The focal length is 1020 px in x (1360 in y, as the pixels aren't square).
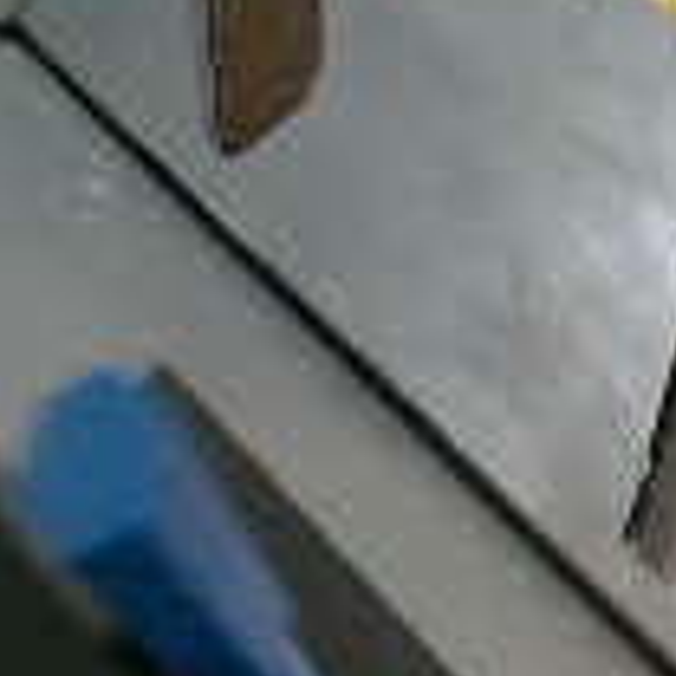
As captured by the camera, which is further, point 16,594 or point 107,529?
point 16,594

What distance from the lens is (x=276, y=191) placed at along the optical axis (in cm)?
45.6

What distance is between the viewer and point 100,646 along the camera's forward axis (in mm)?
159

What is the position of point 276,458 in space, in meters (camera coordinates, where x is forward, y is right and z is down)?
(0.338, -0.020, 0.030)

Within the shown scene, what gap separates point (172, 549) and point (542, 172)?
325 mm

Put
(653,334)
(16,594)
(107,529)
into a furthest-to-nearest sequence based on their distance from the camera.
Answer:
(653,334) > (16,594) > (107,529)

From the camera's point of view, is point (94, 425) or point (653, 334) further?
point (653, 334)

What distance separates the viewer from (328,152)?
460 millimetres

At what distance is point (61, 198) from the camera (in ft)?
1.364

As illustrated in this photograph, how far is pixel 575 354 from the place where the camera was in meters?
0.396

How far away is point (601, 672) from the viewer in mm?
327

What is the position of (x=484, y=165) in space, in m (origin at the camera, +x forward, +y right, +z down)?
(0.443, 0.063, -0.054)

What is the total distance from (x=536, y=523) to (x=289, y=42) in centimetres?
23.8

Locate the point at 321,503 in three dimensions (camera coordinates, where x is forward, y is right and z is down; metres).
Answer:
(0.329, -0.005, 0.041)

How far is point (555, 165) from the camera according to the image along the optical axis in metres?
0.437

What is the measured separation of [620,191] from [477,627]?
0.174 metres

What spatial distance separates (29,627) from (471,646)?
168 mm

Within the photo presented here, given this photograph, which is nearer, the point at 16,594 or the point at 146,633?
the point at 146,633

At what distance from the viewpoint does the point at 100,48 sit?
511 millimetres

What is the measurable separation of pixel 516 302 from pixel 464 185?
5.1 cm

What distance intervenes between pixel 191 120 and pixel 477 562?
22.1cm

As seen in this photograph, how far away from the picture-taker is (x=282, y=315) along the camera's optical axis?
42.9 cm

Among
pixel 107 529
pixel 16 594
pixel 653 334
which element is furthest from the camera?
pixel 653 334
